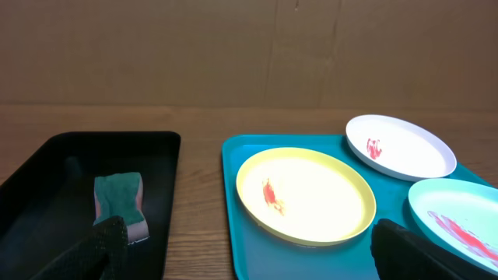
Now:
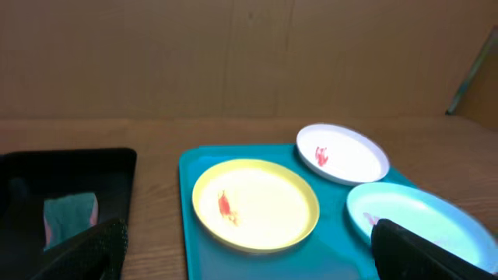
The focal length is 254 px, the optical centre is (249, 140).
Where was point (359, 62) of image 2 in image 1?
[417, 48]
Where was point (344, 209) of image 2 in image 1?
[405, 206]
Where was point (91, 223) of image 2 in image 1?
[137, 201]
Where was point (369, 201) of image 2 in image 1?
[434, 199]
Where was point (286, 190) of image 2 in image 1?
[336, 182]
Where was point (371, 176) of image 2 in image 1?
[435, 171]
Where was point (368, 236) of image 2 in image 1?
[437, 236]
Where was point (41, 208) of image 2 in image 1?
[92, 185]
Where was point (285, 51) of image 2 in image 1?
[334, 36]
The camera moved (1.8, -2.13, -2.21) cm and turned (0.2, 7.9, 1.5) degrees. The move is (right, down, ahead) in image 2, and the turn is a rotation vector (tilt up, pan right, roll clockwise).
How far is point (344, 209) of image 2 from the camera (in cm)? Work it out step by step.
In image 1: (405, 206)
Lens distortion: small
Corrected for the turn = (405, 206) rotated by (-0.2, -7.9, -1.5) degrees = (362, 199)
Disparity in x = 362 - 344 = 18 px
Pixels from centre = 362 - 249 = 113 px
Depth = (focal length · move right - pixels from centre · move ahead) / disparity = (254 · 1.8 - 113 · (-2.21)) / 18 = (457.2 - (-249.73)) / 18 = 706.93 / 18 = 39.3 cm
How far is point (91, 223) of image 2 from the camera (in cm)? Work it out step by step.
In image 1: (137, 201)
Lens distortion: small
Corrected for the turn = (137, 201) rotated by (-0.2, -7.9, -1.5) degrees = (94, 210)
Disparity in y = 210 - 223 = -13 px
Pixels from centre = 210 - 140 = 70 px
Depth = (focal length · move down - pixels from centre · move ahead) / disparity = (254 · (-2.13) - 70 · (-2.21)) / (-13) = (-541.02 - (-154.7)) / (-13) = -386.32 / (-13) = 29.7 cm
